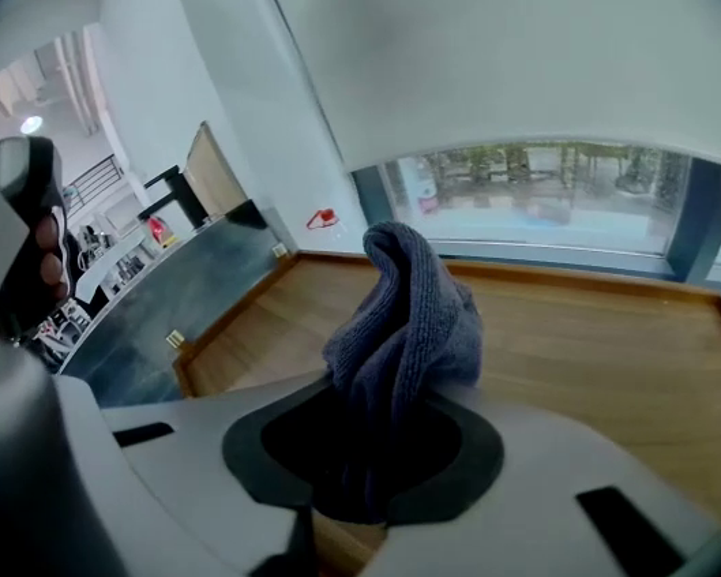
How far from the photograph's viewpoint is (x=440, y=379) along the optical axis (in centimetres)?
8.6

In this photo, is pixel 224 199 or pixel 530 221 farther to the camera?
pixel 530 221

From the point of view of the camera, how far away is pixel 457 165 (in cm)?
57.0

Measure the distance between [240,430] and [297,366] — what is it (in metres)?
0.16

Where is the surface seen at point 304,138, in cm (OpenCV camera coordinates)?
(-13.6, -34.8, 40.4)

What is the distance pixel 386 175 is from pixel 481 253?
39.2 centimetres

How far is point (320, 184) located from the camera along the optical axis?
0.47 meters

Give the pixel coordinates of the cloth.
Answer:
[408, 318]

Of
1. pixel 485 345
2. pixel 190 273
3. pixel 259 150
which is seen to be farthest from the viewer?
pixel 259 150

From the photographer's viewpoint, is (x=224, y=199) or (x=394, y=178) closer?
(x=224, y=199)

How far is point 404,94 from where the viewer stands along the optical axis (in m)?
0.28

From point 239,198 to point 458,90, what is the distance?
493 millimetres

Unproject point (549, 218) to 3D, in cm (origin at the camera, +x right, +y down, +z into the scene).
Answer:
(61.9, -21.8, 49.4)

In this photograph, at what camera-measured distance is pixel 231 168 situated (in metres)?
0.37

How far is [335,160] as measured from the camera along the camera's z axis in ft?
1.59

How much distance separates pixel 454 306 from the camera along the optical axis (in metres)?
0.09

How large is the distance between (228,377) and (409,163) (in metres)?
0.78

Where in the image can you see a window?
[551,188]

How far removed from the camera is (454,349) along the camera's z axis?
0.296 ft
